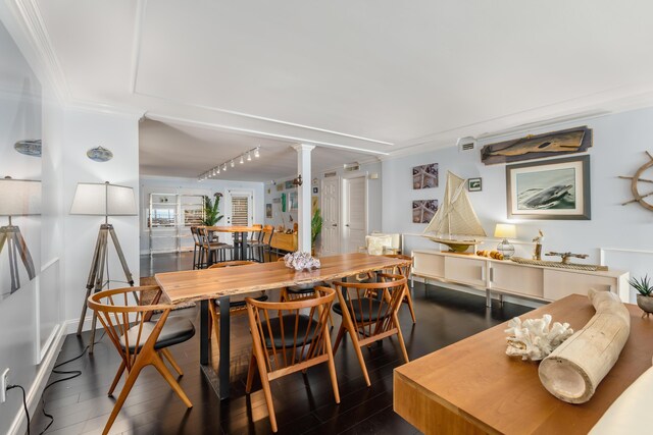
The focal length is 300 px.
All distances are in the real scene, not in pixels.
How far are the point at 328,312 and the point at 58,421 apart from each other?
5.63 ft

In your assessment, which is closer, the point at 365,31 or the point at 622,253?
the point at 365,31

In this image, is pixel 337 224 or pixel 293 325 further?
pixel 337 224

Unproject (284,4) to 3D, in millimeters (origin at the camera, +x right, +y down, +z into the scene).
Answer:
(-243, -1225, 1734)

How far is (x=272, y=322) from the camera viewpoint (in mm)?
2156

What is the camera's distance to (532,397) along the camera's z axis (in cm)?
73

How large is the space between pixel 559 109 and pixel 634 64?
931 millimetres

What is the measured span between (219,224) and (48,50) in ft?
27.3

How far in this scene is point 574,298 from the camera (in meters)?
1.54

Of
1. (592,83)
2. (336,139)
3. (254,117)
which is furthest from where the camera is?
(336,139)

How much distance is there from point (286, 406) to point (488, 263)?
315cm

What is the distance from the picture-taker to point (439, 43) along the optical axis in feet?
6.94

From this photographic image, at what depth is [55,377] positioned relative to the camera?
224 cm

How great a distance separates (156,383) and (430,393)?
218 cm

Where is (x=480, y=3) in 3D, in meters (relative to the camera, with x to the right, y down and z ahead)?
(0.88, -1.23, 1.74)

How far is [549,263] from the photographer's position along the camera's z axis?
346 centimetres

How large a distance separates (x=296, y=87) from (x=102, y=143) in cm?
216

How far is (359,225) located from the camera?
21.7ft

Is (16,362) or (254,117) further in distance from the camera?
(254,117)

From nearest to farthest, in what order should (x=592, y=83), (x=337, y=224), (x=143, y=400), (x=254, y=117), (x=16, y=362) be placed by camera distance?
(x=16, y=362), (x=143, y=400), (x=592, y=83), (x=254, y=117), (x=337, y=224)

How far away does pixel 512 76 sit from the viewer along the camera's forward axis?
8.60ft

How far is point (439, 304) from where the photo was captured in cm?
402

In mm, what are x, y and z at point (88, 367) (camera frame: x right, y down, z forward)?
(-1892, 1191, 2398)
